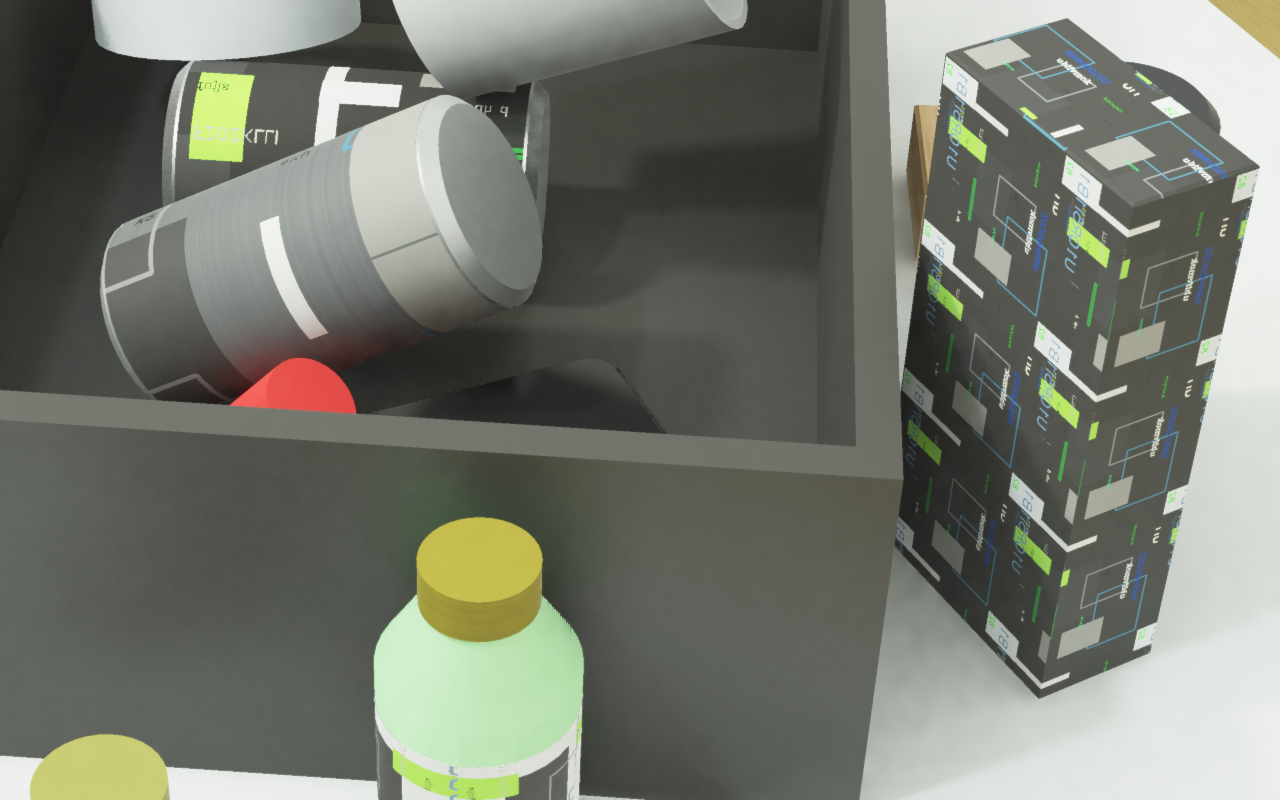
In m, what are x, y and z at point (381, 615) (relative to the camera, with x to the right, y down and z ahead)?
(-0.067, 0.056, 0.690)

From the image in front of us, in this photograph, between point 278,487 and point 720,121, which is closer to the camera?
point 278,487

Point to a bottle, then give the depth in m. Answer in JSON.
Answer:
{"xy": [478, 676], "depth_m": 0.638}

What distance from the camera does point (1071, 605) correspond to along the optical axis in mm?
744

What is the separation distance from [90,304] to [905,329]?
0.271m

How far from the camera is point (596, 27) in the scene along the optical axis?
32.30 inches

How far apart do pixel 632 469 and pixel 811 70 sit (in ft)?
1.297

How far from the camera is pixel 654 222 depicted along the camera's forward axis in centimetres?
93.5

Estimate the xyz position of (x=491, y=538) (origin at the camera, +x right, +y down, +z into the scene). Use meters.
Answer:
(-0.036, 0.033, 0.644)

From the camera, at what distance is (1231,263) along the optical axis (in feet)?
2.266

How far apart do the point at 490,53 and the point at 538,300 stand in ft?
0.326

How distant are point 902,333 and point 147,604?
1.005 ft

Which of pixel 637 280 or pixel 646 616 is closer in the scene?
pixel 646 616

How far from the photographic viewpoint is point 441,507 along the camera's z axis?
2.184ft

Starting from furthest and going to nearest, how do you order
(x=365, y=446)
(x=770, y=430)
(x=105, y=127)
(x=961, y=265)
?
(x=105, y=127), (x=770, y=430), (x=961, y=265), (x=365, y=446)

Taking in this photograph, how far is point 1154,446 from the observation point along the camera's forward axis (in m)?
0.720

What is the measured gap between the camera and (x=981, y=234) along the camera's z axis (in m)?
0.719

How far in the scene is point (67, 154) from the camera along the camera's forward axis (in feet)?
3.125
